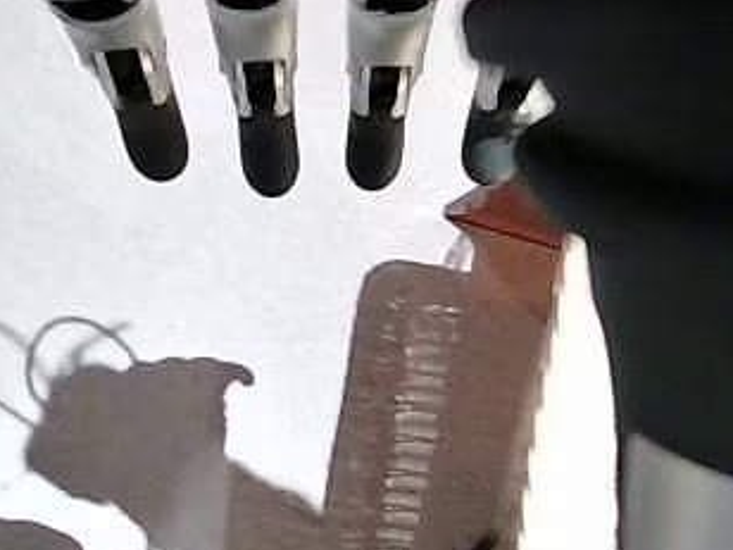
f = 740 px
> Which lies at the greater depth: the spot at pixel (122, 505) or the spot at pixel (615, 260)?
spot at pixel (122, 505)
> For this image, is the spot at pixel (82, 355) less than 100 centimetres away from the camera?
yep
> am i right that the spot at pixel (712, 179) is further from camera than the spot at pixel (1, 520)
nope
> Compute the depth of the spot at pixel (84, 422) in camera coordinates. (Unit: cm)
51.0
